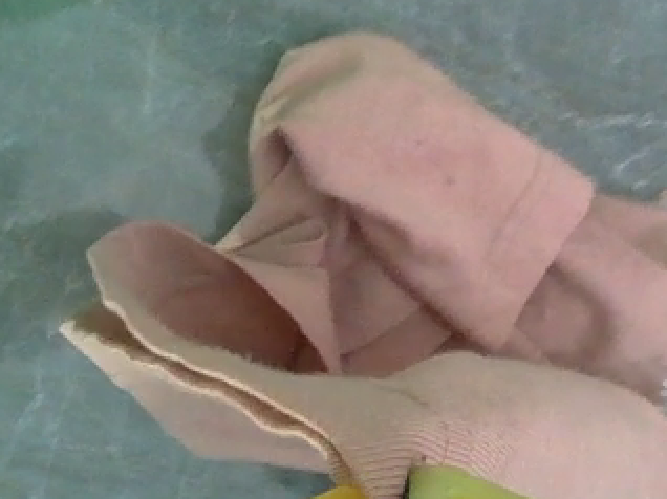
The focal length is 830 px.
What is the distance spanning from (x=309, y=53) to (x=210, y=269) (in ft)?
0.268

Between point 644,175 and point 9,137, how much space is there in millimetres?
254

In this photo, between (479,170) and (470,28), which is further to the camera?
(470,28)

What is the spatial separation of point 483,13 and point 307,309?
14.2cm

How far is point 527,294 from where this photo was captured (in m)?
0.287

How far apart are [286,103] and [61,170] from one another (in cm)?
7.3

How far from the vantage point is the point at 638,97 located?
13.72 inches

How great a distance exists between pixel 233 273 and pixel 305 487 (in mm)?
93

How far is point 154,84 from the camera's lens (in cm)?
26.9

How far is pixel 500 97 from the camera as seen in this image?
0.320 m

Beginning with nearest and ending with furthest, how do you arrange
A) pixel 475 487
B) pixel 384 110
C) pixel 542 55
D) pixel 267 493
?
pixel 475 487
pixel 384 110
pixel 267 493
pixel 542 55

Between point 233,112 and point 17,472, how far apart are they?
5.20 inches

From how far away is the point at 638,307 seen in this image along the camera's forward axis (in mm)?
297

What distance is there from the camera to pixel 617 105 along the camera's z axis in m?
0.344

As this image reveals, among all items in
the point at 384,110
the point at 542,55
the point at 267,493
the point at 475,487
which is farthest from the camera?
the point at 542,55

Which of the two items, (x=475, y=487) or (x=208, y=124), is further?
(x=208, y=124)

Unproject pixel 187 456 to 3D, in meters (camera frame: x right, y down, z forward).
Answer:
(-0.048, 0.069, 0.283)

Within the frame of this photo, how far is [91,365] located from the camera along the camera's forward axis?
269 millimetres

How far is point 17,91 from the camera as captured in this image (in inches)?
9.99

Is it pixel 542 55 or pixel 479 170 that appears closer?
pixel 479 170

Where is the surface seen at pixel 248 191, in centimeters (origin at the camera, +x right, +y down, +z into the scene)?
(-2.8, -2.0, 28.4)

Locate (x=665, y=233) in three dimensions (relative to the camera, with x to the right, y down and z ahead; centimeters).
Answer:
(13.5, -0.6, 32.6)

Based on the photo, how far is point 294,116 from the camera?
10.16 inches
